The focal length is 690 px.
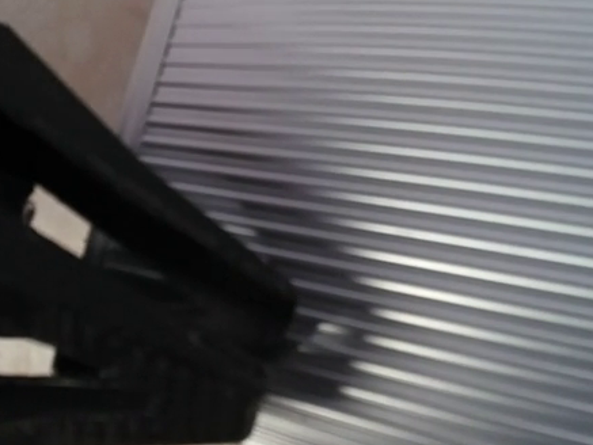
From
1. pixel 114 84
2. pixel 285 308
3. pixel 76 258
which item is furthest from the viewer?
pixel 114 84

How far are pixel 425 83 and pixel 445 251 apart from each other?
3.2cm

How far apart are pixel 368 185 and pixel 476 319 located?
32mm

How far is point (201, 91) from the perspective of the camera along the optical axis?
0.485 ft

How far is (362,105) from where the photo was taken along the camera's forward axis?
13.1 cm

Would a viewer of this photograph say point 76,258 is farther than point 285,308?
No

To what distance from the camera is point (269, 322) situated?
0.118 meters

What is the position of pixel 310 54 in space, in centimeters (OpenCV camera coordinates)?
(0.3, -3.4, 13.8)

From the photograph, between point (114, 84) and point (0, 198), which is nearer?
point (0, 198)

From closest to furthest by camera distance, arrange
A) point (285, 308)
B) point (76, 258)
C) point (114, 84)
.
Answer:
point (76, 258)
point (285, 308)
point (114, 84)

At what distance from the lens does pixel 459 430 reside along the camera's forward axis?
10.9cm

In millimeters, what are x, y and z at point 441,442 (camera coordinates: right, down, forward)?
(24, 36, 109)

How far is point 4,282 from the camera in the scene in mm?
85

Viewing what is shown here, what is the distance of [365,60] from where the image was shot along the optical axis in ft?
0.435

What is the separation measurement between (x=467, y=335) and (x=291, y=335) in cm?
3.2

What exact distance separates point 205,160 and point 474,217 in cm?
5.7

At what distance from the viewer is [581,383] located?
0.102 meters

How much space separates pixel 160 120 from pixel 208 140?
1.4cm

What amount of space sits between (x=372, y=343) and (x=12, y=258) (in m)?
0.062

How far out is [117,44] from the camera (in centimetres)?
25.1

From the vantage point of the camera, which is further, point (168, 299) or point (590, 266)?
point (168, 299)

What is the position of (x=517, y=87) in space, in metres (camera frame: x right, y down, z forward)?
(0.039, -0.024, 0.118)

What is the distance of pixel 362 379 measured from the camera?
118mm
